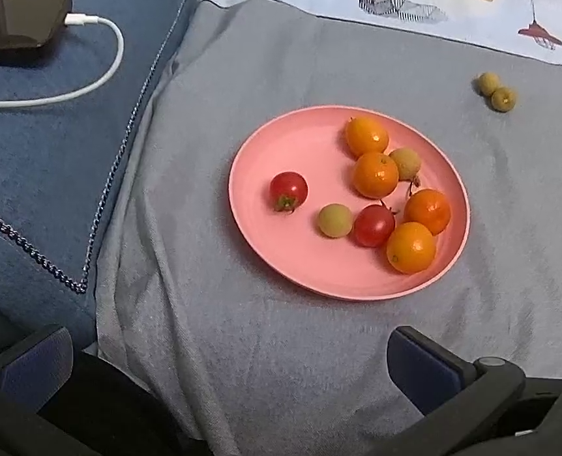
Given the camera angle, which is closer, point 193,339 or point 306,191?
point 193,339

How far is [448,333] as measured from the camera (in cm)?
33.8

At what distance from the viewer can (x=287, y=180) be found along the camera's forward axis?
37.8 cm

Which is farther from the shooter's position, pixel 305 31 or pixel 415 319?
pixel 305 31

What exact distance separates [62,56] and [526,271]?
0.39 metres

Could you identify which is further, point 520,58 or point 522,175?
point 520,58

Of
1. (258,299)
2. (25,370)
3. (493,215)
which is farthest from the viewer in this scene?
(493,215)

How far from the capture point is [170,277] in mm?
322

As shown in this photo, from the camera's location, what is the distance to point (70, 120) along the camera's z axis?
0.28 m

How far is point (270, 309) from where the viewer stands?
34.1 cm

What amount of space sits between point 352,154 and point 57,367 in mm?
350

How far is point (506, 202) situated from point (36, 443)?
43.1 centimetres

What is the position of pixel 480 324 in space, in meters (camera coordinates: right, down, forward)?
(0.153, 0.073, 0.342)

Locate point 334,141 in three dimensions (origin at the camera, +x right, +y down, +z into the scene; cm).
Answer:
(4.9, -7.8, 43.5)

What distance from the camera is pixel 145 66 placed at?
1.379 ft

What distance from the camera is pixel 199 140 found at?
1.364ft

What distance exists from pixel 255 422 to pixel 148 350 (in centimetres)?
8.6

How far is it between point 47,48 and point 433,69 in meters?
0.42

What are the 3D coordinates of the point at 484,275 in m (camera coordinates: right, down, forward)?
(0.165, 0.039, 0.367)

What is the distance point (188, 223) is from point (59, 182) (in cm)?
11.8

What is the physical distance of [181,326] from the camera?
311mm

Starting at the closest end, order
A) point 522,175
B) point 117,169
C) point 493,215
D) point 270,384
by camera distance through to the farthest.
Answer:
point 270,384 → point 117,169 → point 493,215 → point 522,175

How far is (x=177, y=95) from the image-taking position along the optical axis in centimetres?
43.3
